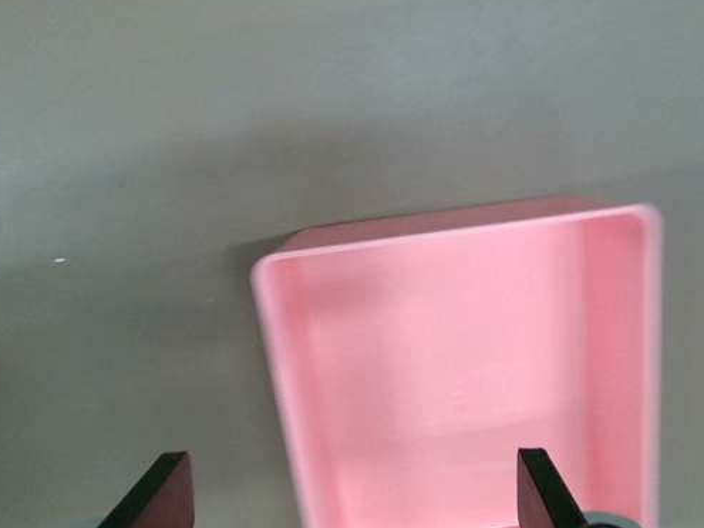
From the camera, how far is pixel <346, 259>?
42.6 centimeters.
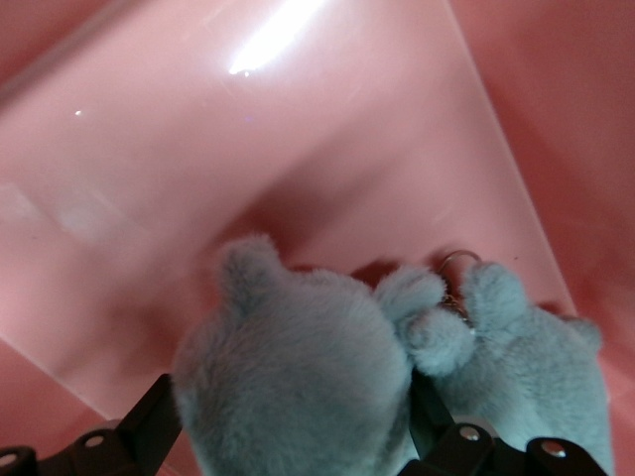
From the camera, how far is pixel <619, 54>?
8.9 centimeters.
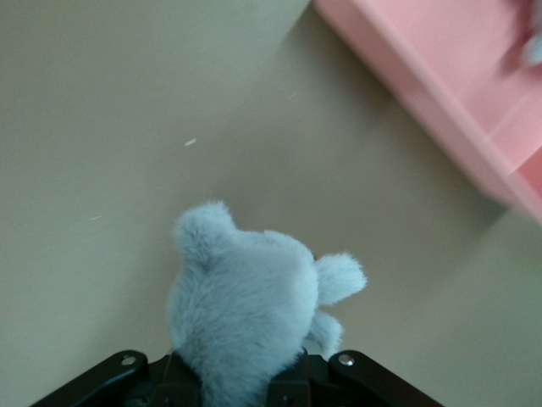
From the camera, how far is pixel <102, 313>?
38.9 centimeters.
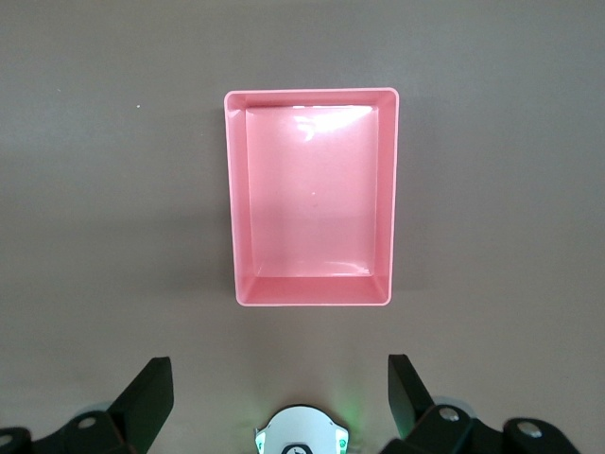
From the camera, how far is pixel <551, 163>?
60.2 centimeters.
